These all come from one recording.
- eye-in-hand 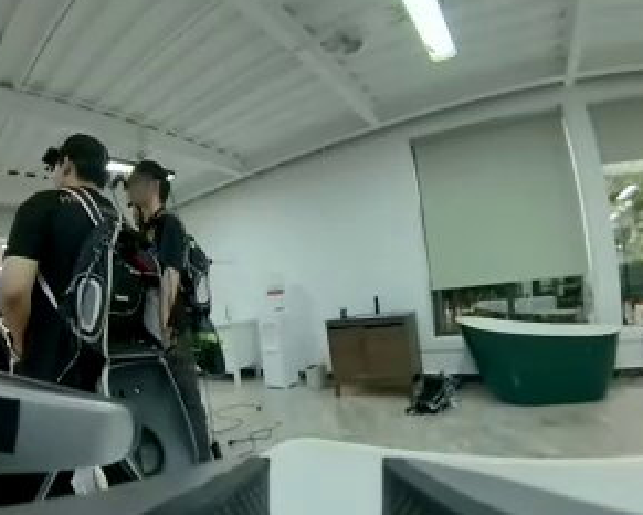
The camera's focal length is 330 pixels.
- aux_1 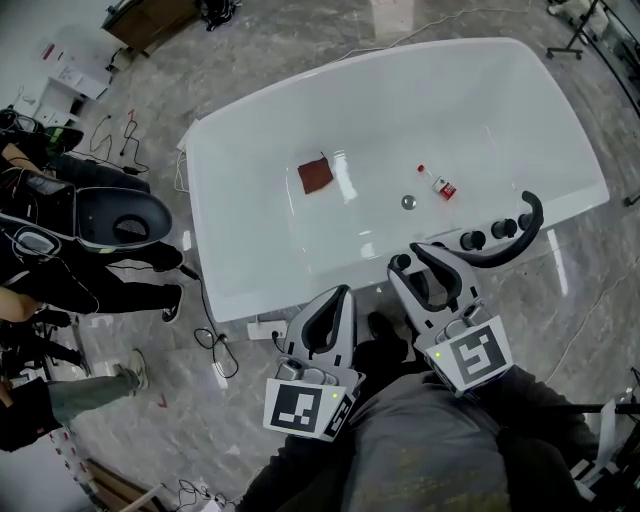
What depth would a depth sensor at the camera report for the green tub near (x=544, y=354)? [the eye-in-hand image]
202 cm
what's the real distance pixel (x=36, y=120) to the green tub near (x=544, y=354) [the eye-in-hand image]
431 cm
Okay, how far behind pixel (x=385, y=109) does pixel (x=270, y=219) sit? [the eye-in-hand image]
98 cm
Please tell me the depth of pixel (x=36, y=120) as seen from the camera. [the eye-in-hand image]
219 cm
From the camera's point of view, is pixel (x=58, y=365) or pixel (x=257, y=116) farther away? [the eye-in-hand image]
pixel (x=257, y=116)
